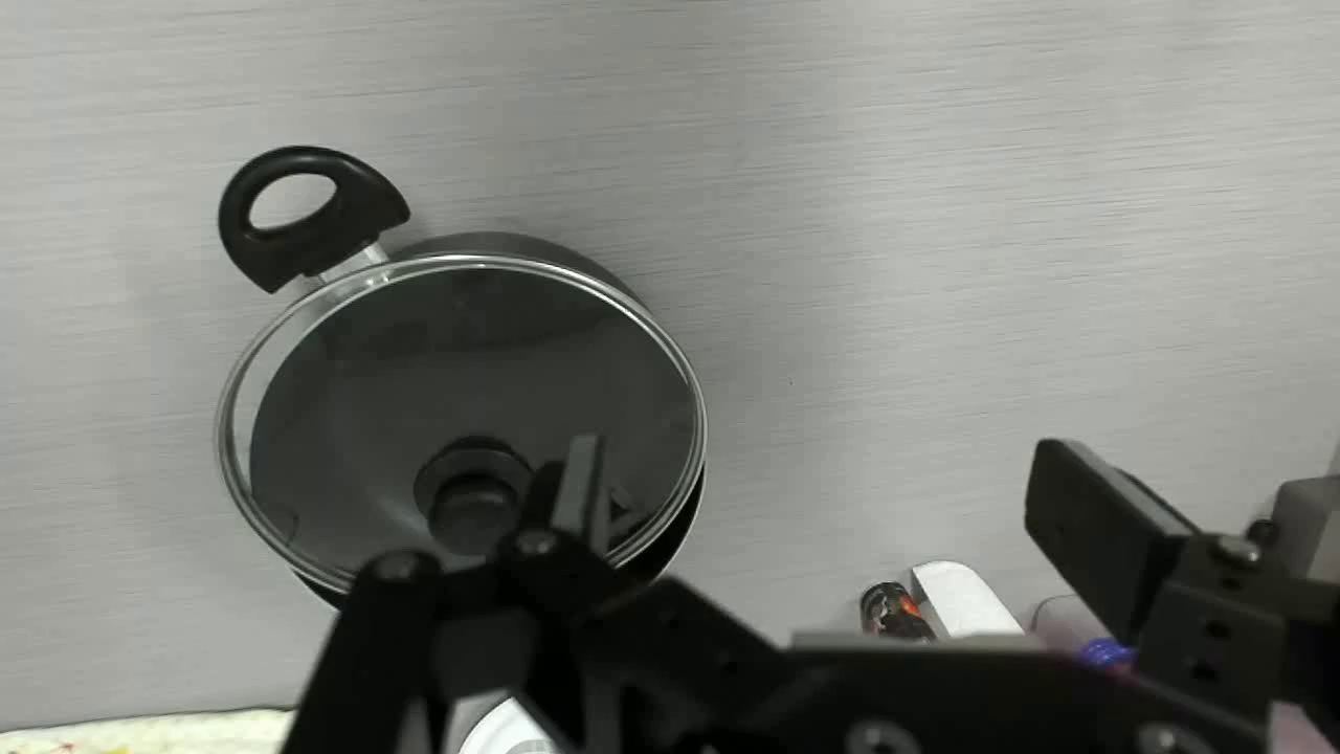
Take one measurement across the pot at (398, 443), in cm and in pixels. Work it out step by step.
True size ~ 21.7 cm
Edge pixels: (229, 374), (693, 374)
Apparent size = 693 - 229 = 464 px
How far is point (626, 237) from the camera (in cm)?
48.4
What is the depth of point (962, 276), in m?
0.532
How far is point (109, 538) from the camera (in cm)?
51.8
